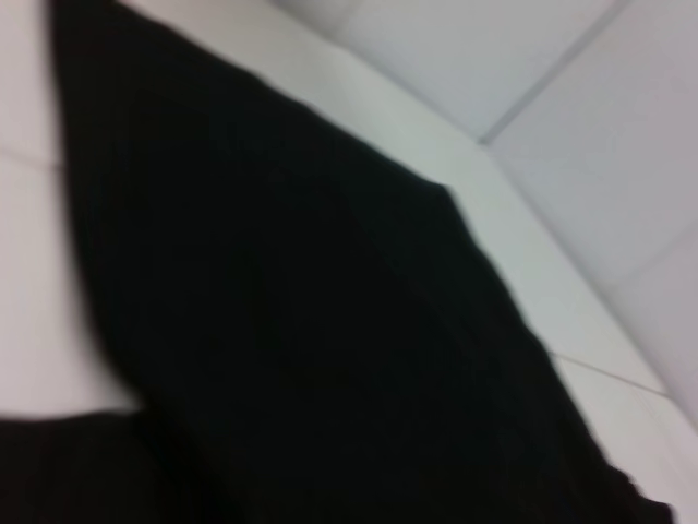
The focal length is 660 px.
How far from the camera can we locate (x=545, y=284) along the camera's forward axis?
0.918 m

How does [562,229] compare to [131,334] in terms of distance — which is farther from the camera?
[562,229]

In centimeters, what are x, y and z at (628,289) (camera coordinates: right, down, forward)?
(45.6, 3.7, 106.4)

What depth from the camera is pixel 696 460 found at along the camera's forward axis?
2.762 feet

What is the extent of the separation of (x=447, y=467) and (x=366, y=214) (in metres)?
0.274

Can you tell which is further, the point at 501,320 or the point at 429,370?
the point at 501,320

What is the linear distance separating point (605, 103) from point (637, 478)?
0.704 meters

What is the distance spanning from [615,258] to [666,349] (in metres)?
0.168

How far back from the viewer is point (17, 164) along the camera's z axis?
0.354 m

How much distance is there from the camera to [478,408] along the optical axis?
516mm

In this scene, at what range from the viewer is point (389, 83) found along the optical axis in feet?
3.654

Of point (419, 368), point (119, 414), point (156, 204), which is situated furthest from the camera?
point (419, 368)

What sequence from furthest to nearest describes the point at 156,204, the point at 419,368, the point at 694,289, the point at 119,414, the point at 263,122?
the point at 694,289, the point at 263,122, the point at 419,368, the point at 156,204, the point at 119,414

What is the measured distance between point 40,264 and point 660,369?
0.935 m

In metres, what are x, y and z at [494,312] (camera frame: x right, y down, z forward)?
(0.159, 0.048, 0.690)

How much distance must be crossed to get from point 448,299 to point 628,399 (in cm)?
34.3

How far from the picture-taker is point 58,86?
0.430 metres

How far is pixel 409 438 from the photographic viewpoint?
0.423m

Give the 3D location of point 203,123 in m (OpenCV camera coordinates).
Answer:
(-0.109, -0.112, 0.526)

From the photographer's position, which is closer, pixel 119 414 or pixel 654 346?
pixel 119 414

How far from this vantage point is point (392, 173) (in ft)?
2.508

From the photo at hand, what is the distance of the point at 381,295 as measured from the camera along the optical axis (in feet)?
1.764

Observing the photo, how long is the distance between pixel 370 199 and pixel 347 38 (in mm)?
493
